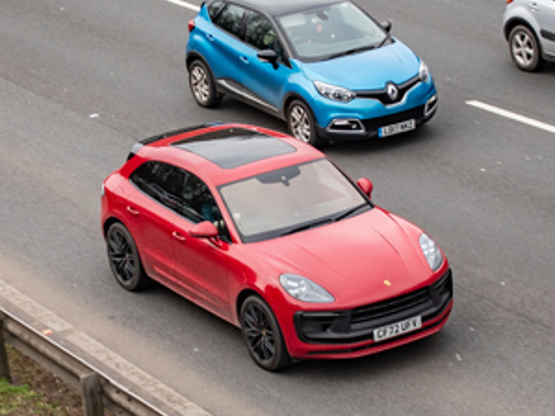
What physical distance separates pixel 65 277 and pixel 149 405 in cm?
422

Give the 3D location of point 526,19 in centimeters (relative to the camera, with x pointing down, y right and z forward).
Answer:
(-242, 319, 1737)

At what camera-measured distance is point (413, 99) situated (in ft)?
50.0

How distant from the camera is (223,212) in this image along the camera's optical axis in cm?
1124

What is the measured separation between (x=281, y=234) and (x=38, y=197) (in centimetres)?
423

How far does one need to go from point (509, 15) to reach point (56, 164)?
6346mm

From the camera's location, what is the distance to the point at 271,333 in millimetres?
10699

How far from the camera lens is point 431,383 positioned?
1050 centimetres

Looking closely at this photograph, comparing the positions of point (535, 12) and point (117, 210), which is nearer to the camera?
point (117, 210)

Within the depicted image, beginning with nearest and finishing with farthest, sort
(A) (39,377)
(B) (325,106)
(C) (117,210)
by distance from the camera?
(A) (39,377) → (C) (117,210) → (B) (325,106)

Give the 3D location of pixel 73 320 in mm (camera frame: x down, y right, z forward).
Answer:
(988, -1796, 11840)

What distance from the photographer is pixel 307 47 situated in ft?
51.3

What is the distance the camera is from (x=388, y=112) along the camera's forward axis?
15110 mm

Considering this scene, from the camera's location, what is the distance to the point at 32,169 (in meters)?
15.1

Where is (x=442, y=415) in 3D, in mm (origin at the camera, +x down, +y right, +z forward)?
(1525, 1216, 10006)

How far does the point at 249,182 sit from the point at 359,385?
6.74 ft

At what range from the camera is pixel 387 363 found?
429 inches

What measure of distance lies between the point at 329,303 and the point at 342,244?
71 centimetres

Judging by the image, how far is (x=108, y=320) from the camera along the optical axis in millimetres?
11840

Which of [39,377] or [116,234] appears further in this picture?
[116,234]

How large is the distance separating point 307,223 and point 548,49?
7.06 metres

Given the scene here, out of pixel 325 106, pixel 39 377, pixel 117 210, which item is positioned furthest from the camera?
pixel 325 106

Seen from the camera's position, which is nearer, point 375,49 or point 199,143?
point 199,143
